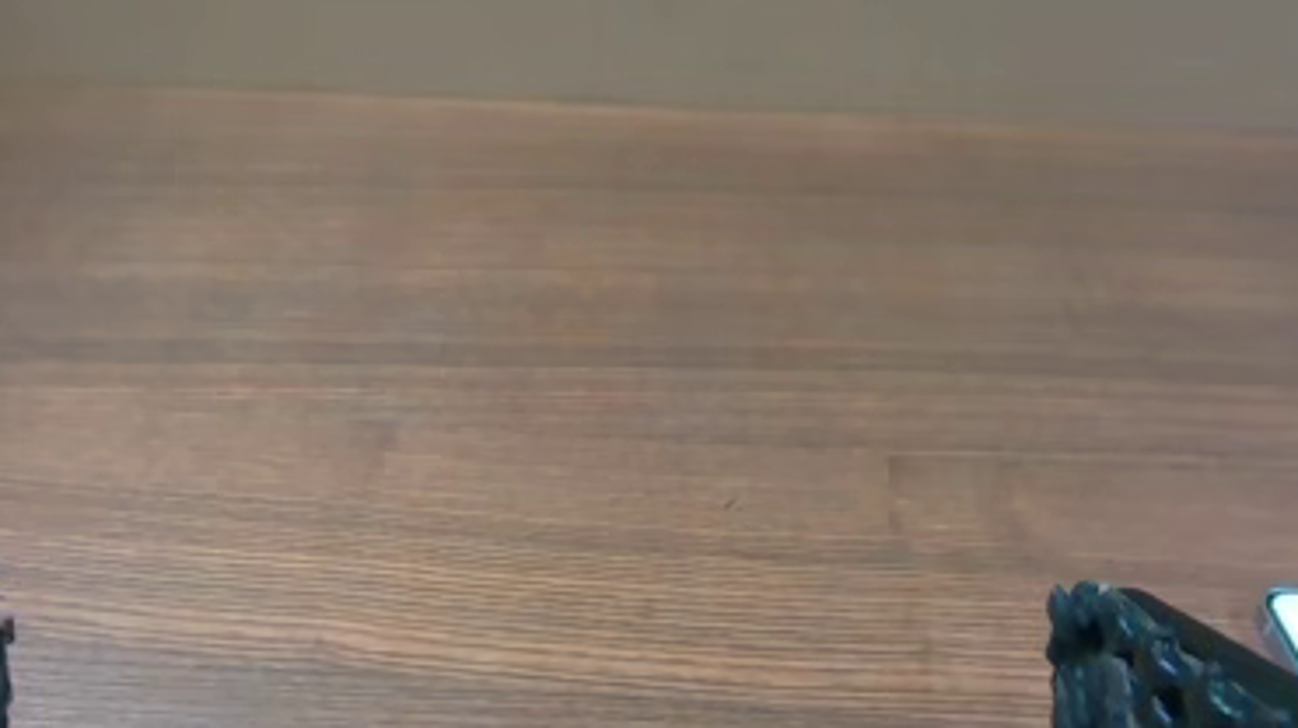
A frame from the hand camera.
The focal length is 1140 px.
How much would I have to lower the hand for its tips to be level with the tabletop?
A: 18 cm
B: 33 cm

A

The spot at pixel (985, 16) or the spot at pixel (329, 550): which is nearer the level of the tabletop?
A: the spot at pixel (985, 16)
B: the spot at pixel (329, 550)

B

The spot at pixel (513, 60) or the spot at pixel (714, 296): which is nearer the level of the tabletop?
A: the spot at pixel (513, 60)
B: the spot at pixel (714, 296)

B

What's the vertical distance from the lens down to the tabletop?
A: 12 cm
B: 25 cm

B

